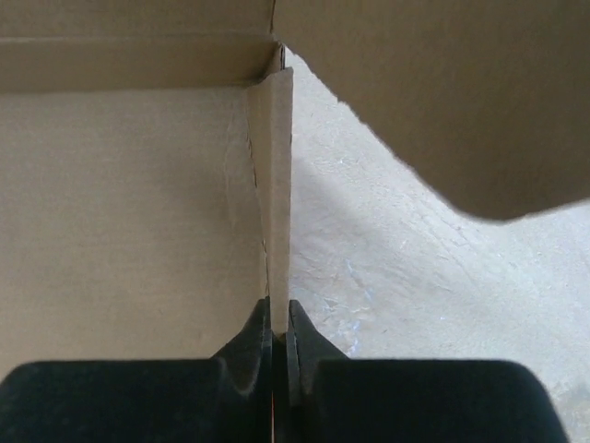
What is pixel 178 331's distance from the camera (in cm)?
15.9

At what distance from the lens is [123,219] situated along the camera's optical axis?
0.15 meters

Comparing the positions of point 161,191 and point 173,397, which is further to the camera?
point 161,191

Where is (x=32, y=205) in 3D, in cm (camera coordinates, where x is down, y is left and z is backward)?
(-0.6, 9.8, -14.6)

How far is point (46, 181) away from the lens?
14.6 cm

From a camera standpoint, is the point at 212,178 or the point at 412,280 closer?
the point at 212,178

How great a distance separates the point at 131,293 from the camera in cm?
15.4

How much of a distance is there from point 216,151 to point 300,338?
0.09m

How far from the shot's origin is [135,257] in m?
0.15

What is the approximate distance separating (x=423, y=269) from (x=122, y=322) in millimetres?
153

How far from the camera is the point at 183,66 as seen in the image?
0.14m

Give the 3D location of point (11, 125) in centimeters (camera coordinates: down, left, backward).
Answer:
(-3.5, 10.3, -14.2)

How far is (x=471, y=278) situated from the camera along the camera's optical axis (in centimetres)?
22.5

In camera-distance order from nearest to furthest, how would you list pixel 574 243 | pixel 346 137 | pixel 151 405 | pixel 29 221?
1. pixel 151 405
2. pixel 29 221
3. pixel 346 137
4. pixel 574 243

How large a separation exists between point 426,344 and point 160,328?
140mm

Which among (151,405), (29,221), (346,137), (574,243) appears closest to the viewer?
(151,405)

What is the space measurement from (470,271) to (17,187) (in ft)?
0.72

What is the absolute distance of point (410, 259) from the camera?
21.8cm

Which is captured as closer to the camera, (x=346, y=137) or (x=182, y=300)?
(x=182, y=300)

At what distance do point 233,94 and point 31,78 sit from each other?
70mm

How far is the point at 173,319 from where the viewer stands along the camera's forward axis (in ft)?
0.52

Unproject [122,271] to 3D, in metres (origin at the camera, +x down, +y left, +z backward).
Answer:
(0.019, 0.067, -0.153)

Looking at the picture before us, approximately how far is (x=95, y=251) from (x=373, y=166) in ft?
0.47
